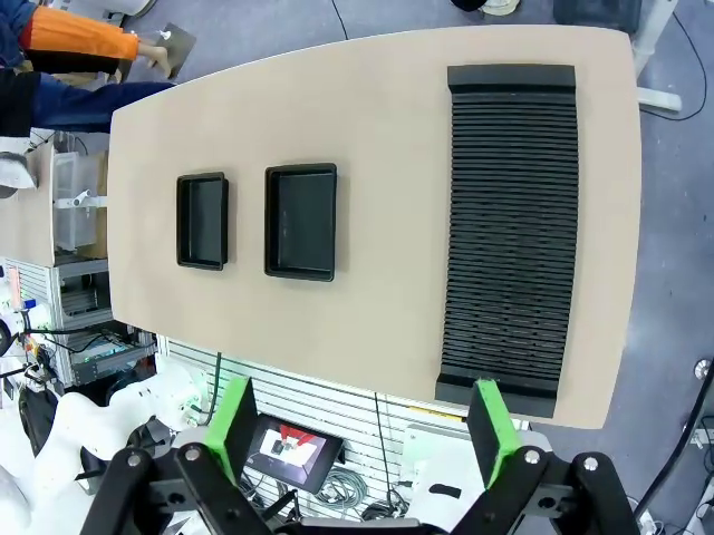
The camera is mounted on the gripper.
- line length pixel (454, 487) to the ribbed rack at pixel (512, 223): 45.7 cm
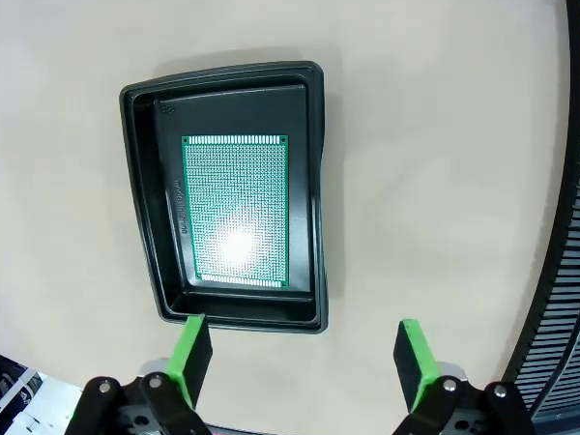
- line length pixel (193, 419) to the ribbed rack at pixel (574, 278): 28.5 cm
